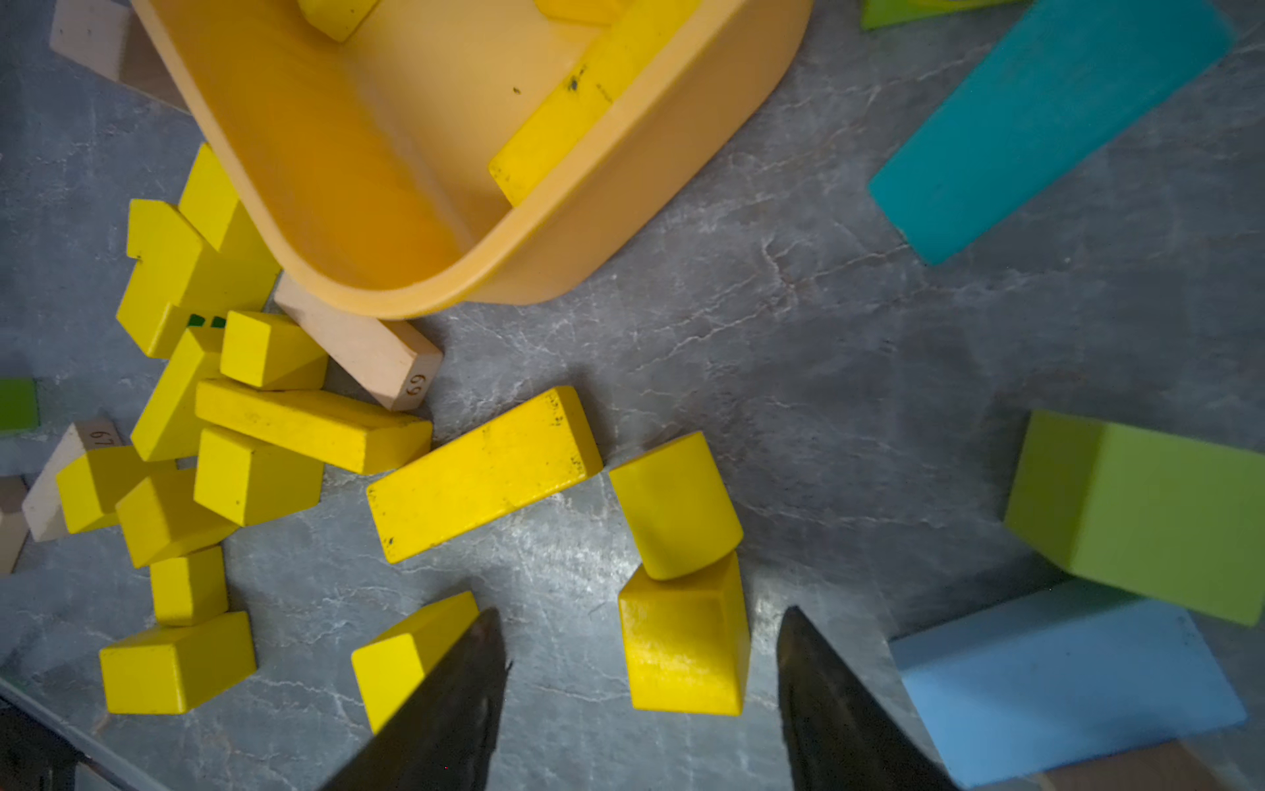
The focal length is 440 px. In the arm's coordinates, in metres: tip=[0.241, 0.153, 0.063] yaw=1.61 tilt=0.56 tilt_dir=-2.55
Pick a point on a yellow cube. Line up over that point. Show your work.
Yellow cube: pixel (684, 644)
Going straight down, the gripper lands at: (665, 591)
Error right in the picture ≈ 0.005 m
Error up in the picture ≈ -0.012 m
Picture right, in the arm's axes = (cos(yaw), sin(yaw)) = (cos(1.61), sin(1.61)) = (-0.039, 0.999)
Picture up, in the arm's axes = (-sin(yaw), cos(yaw)) = (-0.999, -0.039)
Move = error right · picture right + error up · picture up = 0.005 · (-0.039, 0.999) + (-0.012) · (-0.999, -0.039) = (0.012, 0.005) m
New position = tip + move = (0.241, 0.153) + (0.012, 0.005) = (0.253, 0.158) m
Distance to move = √(0.012² + 0.005²) = 0.013 m
Lined up before the move (within 0.02 m)? 0.013 < 0.02, so yes
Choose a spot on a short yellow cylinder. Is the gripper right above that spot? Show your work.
Short yellow cylinder: pixel (674, 507)
Going straight down, the gripper lands at: (665, 591)
Error right in the picture ≈ 0.002 m
Error up in the picture ≈ 0.020 m
Picture right, in the arm's axes = (cos(yaw), sin(yaw)) = (cos(1.61), sin(1.61)) = (-0.039, 0.999)
Picture up, in the arm's axes = (-sin(yaw), cos(yaw)) = (-0.999, -0.039)
Move = error right · picture right + error up · picture up = 0.002 · (-0.039, 0.999) + 0.020 · (-0.999, -0.039) = (-0.020, 0.001) m
New position = tip + move = (0.241, 0.153) + (-0.020, 0.001) = (0.221, 0.154) m
Distance to move = √((-0.020)² + 0.001²) = 0.02002 m
Lined up (within 0.02 m)? 0.02002 ≥ 0.02, so no
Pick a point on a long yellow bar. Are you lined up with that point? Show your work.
Long yellow bar: pixel (483, 472)
Going straight down, the gripper lands at: (665, 591)
Error right in the picture ≈ -0.068 m
Error up in the picture ≈ 0.023 m
Picture right, in the arm's axes = (cos(yaw), sin(yaw)) = (cos(1.61), sin(1.61)) = (-0.039, 0.999)
Picture up, in the arm's axes = (-sin(yaw), cos(yaw)) = (-0.999, -0.039)
Move = error right · picture right + error up · picture up = -0.068 · (-0.039, 0.999) + 0.023 · (-0.999, -0.039) = (-0.020, -0.069) m
New position = tip + move = (0.241, 0.153) + (-0.020, -0.069) = (0.221, 0.084) m
Distance to move = √((-0.020)² + (-0.069)²) = 0.072 m
Lined up (within 0.02 m)? 0.072 ≥ 0.02, so no
